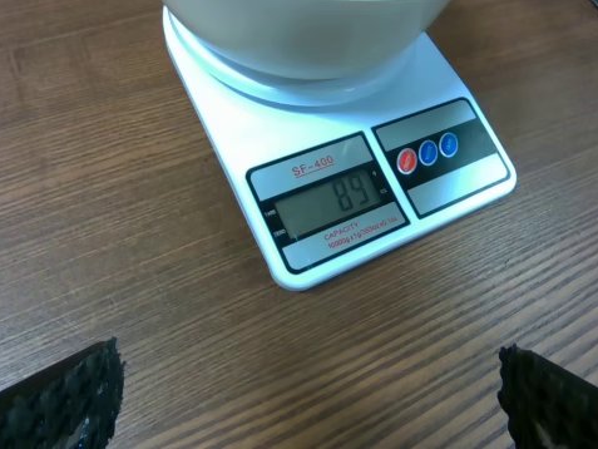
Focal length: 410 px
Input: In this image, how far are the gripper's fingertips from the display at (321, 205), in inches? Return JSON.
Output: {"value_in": 4.5}
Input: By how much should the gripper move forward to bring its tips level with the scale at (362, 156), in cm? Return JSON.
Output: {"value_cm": 13.7}
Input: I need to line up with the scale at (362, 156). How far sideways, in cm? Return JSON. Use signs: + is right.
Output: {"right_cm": 2.3}
